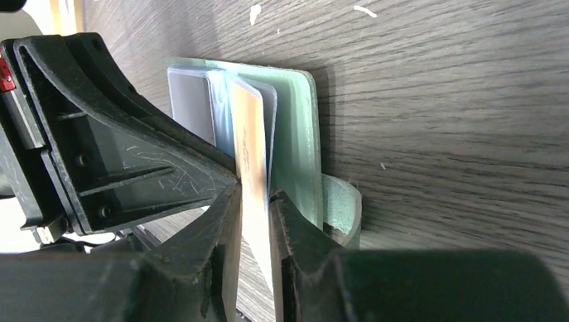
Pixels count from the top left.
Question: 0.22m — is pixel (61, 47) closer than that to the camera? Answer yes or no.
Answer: Yes.

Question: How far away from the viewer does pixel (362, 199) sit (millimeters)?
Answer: About 136mm.

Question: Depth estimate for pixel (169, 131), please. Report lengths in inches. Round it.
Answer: About 7in.

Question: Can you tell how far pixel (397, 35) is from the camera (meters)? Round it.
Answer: About 0.11m.

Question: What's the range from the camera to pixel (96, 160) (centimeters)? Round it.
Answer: About 18cm.

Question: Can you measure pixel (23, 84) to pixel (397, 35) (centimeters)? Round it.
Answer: About 16cm.

